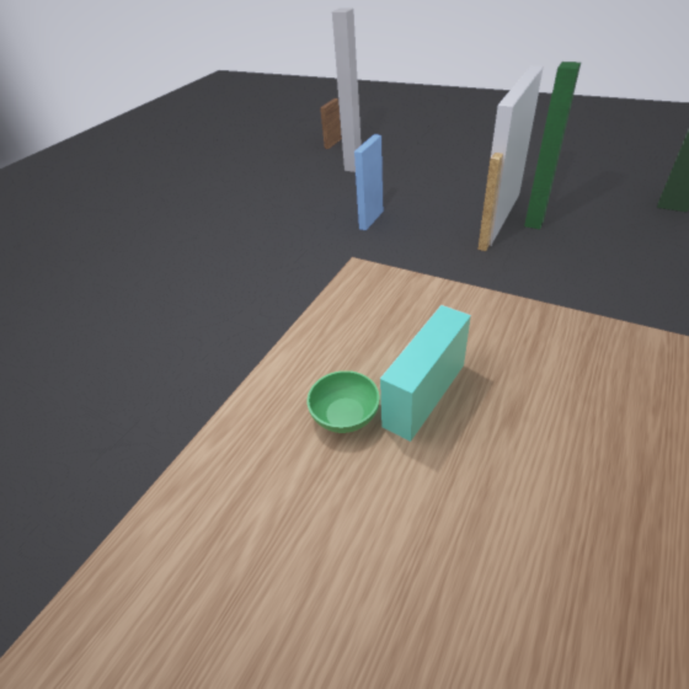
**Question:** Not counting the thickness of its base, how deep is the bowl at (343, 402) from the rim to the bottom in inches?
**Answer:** Roughly 2.0 inches

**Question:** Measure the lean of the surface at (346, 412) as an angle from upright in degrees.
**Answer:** Roughly 90 degrees

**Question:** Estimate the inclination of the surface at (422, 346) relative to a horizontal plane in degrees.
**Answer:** Roughly 0 degrees

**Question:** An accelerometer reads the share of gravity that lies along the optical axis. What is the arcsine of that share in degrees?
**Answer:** Roughly 44 degrees

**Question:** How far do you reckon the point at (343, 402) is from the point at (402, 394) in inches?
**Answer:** Roughly 7.8 inches

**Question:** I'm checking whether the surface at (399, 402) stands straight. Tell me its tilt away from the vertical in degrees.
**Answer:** Roughly 0 degrees

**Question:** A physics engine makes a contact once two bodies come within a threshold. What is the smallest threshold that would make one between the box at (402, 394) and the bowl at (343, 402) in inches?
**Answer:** Roughly 0.5 inches

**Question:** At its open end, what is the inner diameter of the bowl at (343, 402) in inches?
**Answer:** Roughly 5.4 inches

